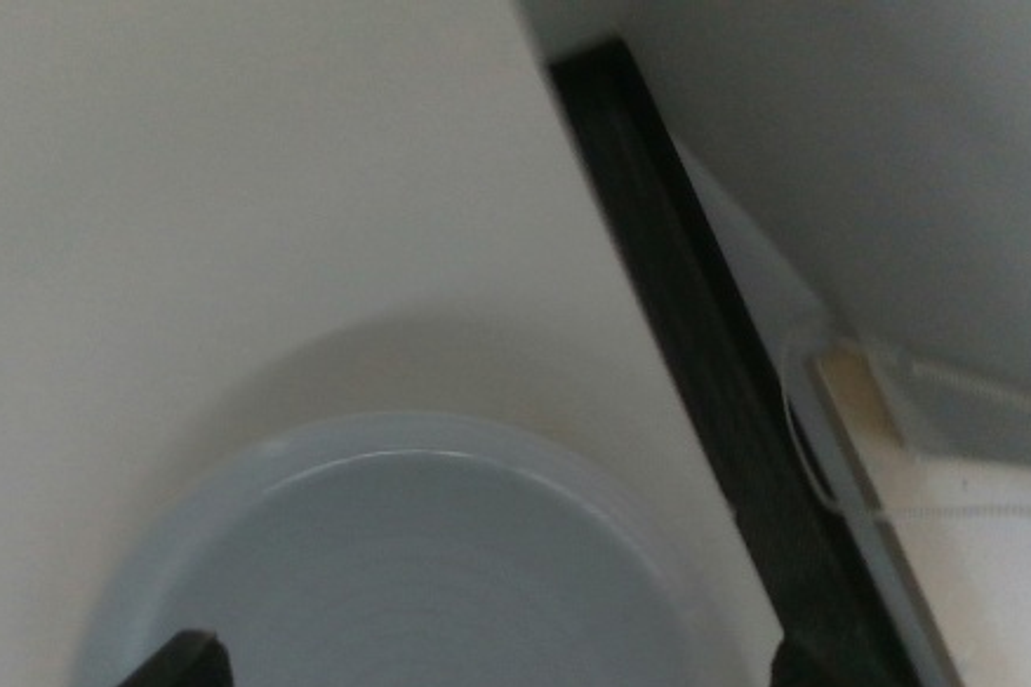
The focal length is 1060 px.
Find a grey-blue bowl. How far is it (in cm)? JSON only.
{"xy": [420, 615], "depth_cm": 29.3}
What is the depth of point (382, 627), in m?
0.294
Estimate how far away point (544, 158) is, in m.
0.293
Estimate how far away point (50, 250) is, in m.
0.309
